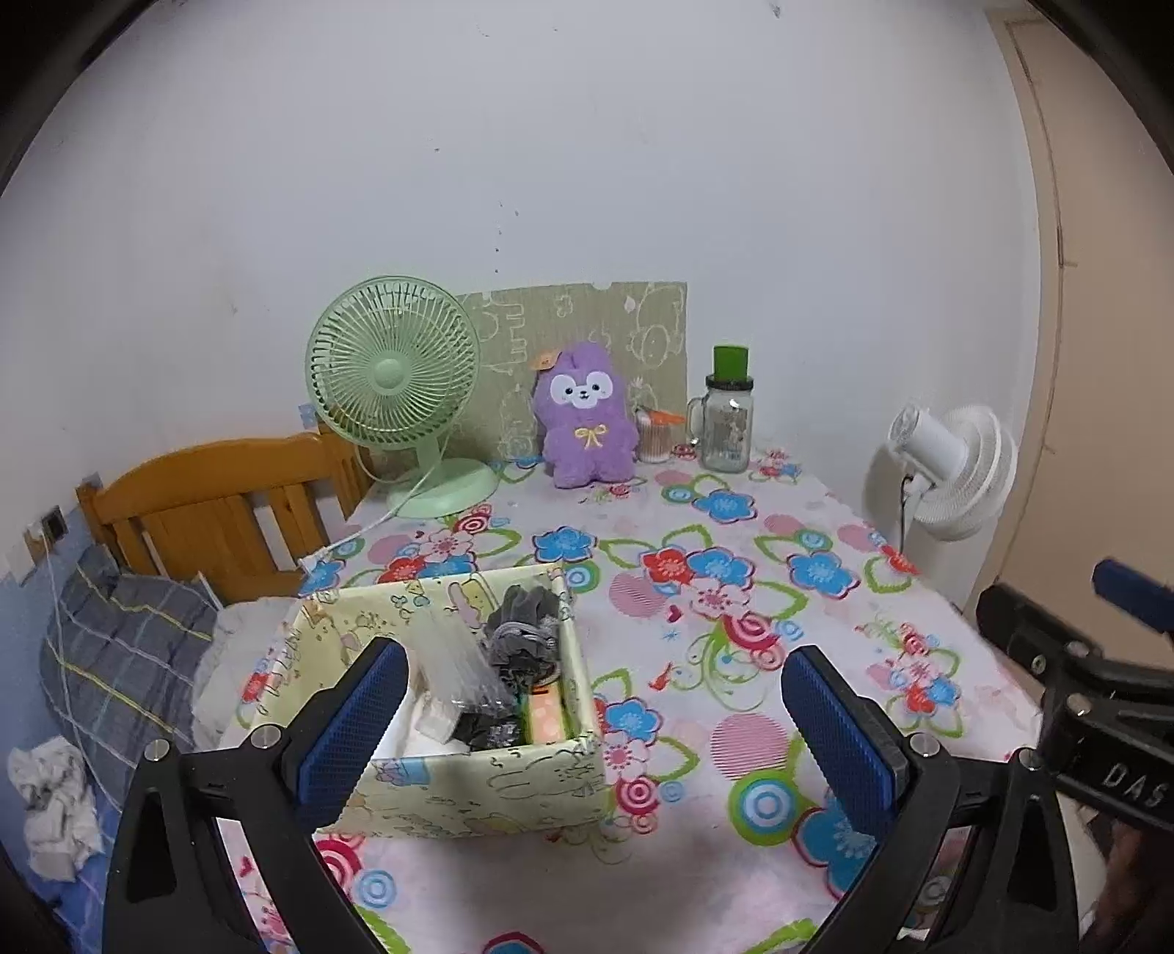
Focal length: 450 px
Which direction, left or right, in the image should the green lid be carried to place it onto the green desk fan?
Left

Would the green desk fan mostly fit inside a crop of the image's left half?
Yes

Someone sharing the camera's viewpoint is told to glance toward the wooden bed headboard at <213, 507>. With 12 o'clock straight ahead, should they glance nearer 9 o'clock or 3 o'clock?
9 o'clock

